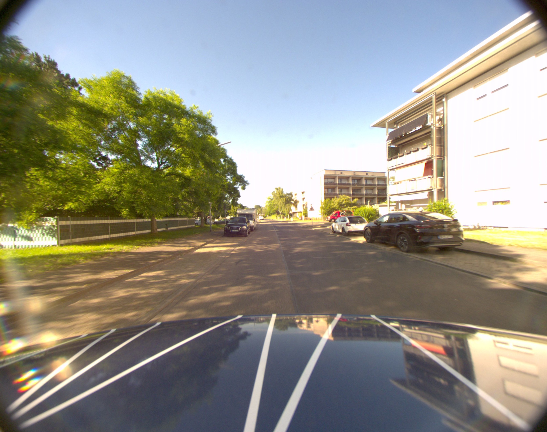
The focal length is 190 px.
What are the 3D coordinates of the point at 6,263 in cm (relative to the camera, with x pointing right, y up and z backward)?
(-931, -158, -668)

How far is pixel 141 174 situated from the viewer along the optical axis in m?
9.81

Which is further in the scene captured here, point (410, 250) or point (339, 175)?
point (339, 175)

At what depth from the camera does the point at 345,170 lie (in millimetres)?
53285

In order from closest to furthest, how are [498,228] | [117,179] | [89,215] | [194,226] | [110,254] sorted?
[110,254], [117,179], [89,215], [498,228], [194,226]

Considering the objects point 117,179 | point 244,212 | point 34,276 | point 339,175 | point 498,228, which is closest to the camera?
point 34,276

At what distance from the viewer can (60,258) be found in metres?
7.42

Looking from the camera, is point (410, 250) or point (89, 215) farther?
point (89, 215)

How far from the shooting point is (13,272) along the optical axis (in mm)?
5451

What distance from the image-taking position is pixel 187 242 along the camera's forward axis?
12.0 meters

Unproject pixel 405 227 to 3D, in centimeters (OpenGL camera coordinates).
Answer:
(507, -34, -745)

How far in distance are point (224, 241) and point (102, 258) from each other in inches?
264

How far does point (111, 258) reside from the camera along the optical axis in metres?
7.57

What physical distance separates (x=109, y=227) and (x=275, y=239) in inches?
447

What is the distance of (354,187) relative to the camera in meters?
54.1

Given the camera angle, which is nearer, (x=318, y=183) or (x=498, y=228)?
(x=498, y=228)

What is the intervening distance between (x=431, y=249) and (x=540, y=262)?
2.51 m

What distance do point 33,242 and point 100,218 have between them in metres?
3.19

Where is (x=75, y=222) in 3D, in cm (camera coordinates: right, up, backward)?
(-1123, -26, -1084)

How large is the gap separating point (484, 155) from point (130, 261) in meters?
23.5

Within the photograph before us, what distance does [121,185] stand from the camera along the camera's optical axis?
9.47 m

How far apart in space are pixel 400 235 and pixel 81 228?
16.6 metres

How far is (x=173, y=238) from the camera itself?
1352cm
